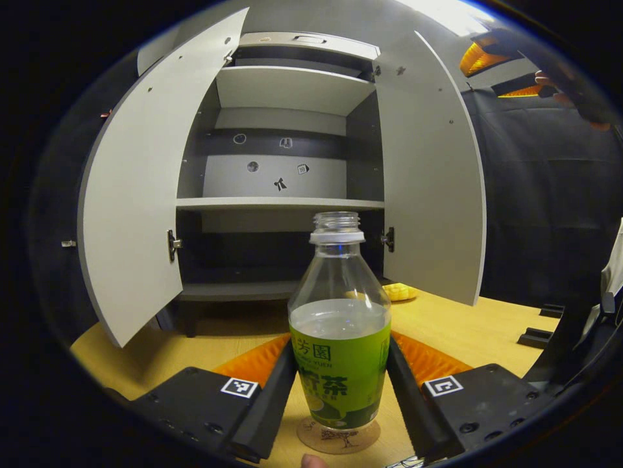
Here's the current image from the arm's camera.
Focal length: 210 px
Can you tell me which is farther away, the grey cabinet located at (279, 292) or pixel (250, 351)? Tell me briefly. Answer: The grey cabinet located at (279, 292) is farther.
Who's farther from the camera here, the green-labelled bottle located at (339, 325) or pixel (406, 156)? Tell me briefly. Answer: Pixel (406, 156) is deeper.
How far is the grey cabinet located at (279, 292) away from the green-labelled bottle located at (339, 325), in centimetres? A rough figure will do. Tell me briefly. Answer: Somewhere around 33 centimetres.
Along the viewing direction, how far away is pixel (359, 331), in centimetres? A rough figure will do. Tell me briefly. Answer: Around 9 centimetres.
Which of these two is further from the camera: pixel (514, 207), pixel (470, 363)? Tell me briefly. Answer: My answer is pixel (514, 207).
how far between pixel (250, 351) and pixel (359, 331)
(Unit: centimetres) A rough figure will do. Tell me briefly. Answer: About 7 centimetres.
What's the distance from my viewpoint to pixel (500, 177), in centimetres? A rough figure will do. Tell me briefly. Answer: Maybe 85 centimetres.
Q: distance between pixel (406, 156) and pixel (500, 177), in centimetres? A rough figure will do. Tell me briefly. Answer: Looks like 109 centimetres.
